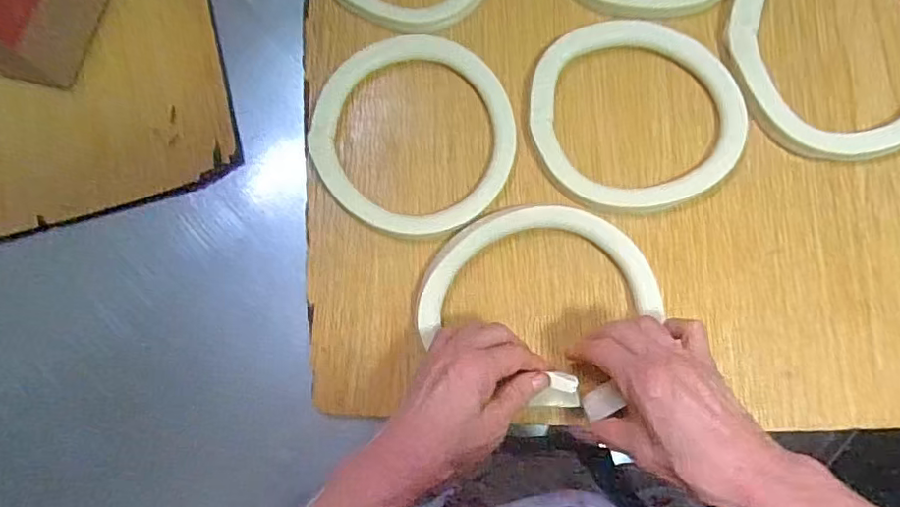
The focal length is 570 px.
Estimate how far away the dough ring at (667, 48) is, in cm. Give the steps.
Edge pixels: (527, 119), (749, 119)
True span ≈ 18.4 cm
Apparent span = 749 - 527 = 222 px
Depth = focal length × true span / apparent span = 570 × 18.4 / 222 = 47.2 cm
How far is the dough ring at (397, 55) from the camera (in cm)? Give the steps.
Edge pixels: (306, 136), (517, 135)
True span ≈ 17.5 cm
Apparent span = √((517 - 306)² + (136 - 135)²) = 211 px
Depth = focal length × true span / apparent span = 570 × 17.5 / 211 = 47.3 cm
